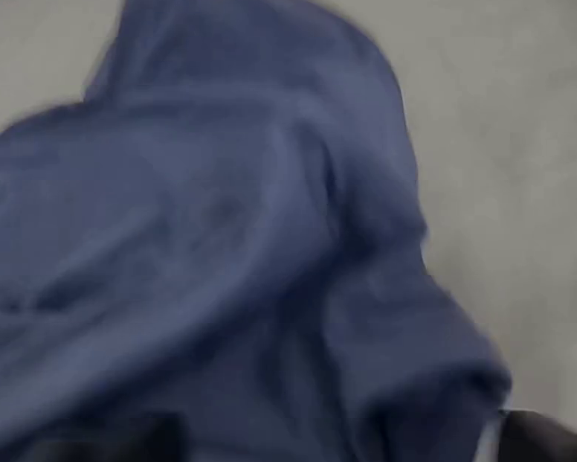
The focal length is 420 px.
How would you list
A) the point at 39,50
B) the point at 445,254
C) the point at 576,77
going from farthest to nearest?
the point at 39,50 > the point at 576,77 > the point at 445,254

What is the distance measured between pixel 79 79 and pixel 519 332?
37.8 cm

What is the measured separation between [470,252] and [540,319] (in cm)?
4.3

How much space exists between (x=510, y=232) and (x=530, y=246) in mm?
12

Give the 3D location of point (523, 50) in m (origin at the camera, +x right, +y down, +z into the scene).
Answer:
(0.153, -0.122, 0.234)

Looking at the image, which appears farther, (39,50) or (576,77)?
(39,50)

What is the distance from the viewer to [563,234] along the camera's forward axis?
0.167 metres

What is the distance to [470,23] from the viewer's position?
0.258m

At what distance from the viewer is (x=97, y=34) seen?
378 mm

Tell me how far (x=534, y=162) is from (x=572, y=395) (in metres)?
0.118

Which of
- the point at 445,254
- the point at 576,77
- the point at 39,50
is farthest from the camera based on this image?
the point at 39,50

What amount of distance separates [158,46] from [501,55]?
263mm

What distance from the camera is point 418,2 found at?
0.283 m

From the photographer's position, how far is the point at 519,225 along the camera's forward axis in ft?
0.576

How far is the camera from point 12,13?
0.565 meters

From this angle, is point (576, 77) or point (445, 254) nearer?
point (445, 254)

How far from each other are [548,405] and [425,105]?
0.171m

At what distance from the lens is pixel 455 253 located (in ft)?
0.581

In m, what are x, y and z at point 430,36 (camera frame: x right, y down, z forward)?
(0.094, -0.134, 0.258)

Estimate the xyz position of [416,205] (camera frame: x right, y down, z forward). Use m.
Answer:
(0.062, -0.012, 0.198)

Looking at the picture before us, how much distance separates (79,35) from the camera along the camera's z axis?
0.392 metres

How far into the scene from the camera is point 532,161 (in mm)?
191
